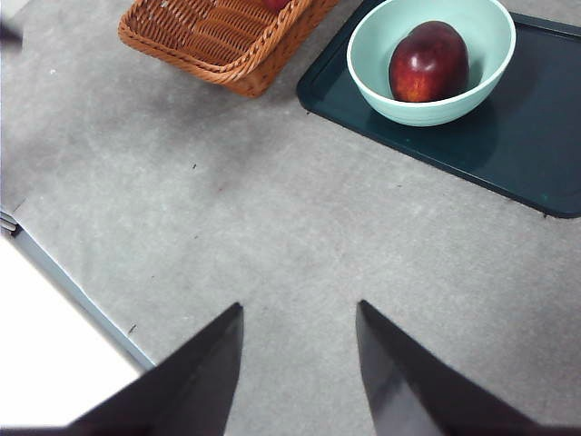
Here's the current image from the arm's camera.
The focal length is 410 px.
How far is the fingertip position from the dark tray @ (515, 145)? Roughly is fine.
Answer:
26 cm in a straight line.
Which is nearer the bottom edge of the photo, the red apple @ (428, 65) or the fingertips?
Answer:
The fingertips are nearer the bottom of the photo than the red apple @ (428, 65).
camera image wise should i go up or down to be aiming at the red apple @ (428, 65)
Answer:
Shift up, then it points at the red apple @ (428, 65).
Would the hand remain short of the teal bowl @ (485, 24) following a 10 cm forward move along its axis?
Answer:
yes
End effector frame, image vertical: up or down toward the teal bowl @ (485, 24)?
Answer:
Head up to aim at the teal bowl @ (485, 24).
